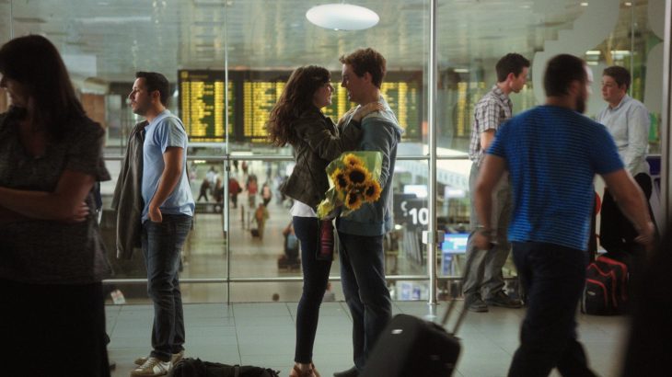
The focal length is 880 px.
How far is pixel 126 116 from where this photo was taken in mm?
7043

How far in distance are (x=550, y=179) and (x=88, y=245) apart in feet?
6.01

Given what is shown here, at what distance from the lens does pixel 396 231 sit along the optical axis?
746 centimetres

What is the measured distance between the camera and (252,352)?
546cm

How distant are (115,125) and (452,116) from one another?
8.98ft

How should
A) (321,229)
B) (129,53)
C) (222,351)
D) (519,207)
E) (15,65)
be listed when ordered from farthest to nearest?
1. (129,53)
2. (222,351)
3. (321,229)
4. (519,207)
5. (15,65)

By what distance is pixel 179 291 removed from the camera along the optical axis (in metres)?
5.11

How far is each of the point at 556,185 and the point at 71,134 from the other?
190 cm

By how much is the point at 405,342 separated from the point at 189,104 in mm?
4337

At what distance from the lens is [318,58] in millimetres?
7289

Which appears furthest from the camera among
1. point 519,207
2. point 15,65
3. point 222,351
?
point 222,351

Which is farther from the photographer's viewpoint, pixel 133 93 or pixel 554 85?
pixel 133 93

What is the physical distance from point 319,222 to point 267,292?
3.06 meters

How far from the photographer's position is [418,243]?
292 inches

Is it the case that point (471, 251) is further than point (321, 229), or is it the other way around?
point (471, 251)

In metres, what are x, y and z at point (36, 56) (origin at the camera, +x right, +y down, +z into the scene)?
(-0.93, -0.41, 2.71)

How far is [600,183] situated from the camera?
284 inches

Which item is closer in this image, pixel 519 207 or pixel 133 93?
pixel 519 207

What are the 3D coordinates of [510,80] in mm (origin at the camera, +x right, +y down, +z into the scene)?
(1280, -794, 6438)

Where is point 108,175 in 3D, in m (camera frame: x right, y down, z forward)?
(-0.75, -0.04, 2.90)

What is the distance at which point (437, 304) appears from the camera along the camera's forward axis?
7.09 m

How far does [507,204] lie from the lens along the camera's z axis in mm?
6480

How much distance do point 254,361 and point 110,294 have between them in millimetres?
2275
